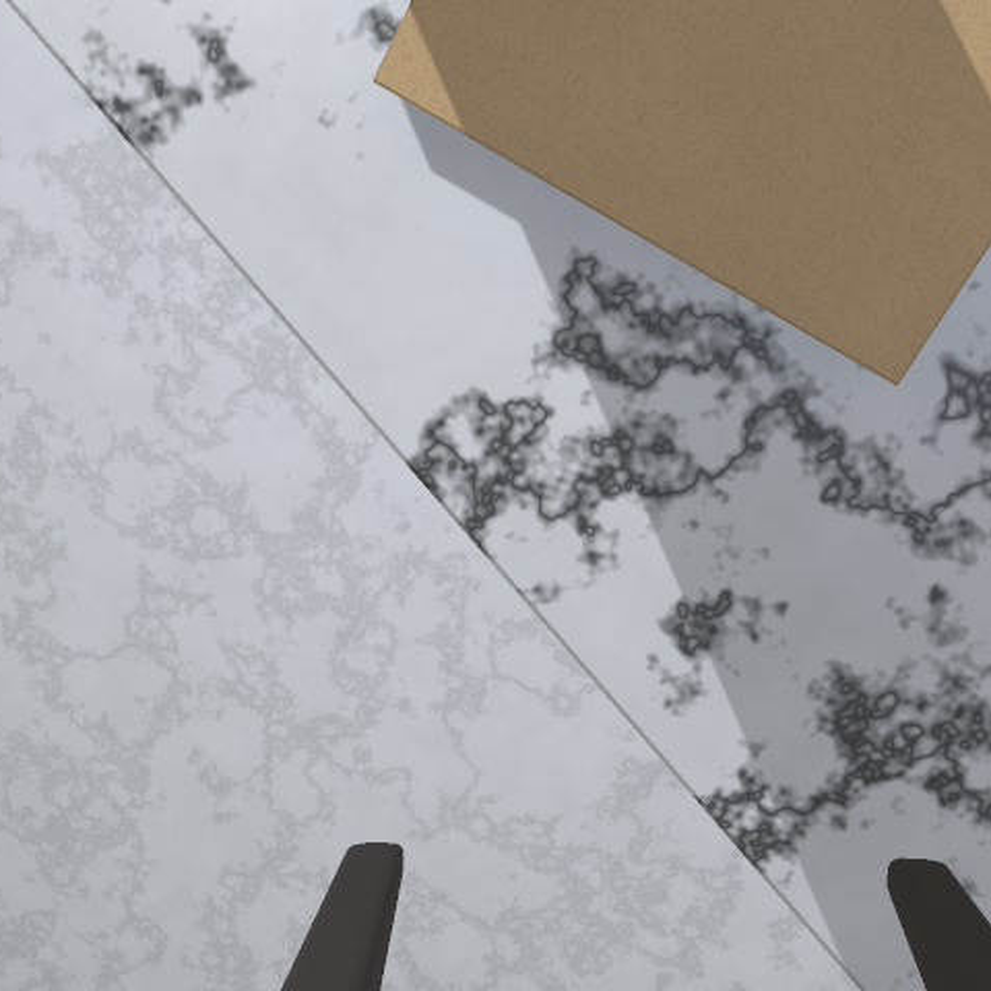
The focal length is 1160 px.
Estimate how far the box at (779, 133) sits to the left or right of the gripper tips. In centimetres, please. Approximately 4.1 cm right.
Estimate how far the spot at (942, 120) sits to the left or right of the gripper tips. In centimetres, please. Approximately 7.7 cm right.
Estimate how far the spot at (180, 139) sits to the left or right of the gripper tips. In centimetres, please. Approximately 11.0 cm left.
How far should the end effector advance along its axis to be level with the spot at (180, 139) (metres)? Something like 0.221 m.
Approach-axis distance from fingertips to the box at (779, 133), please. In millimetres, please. Around 179 mm to go.
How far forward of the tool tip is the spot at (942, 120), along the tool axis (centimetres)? 17.6 cm in the pointing direction.
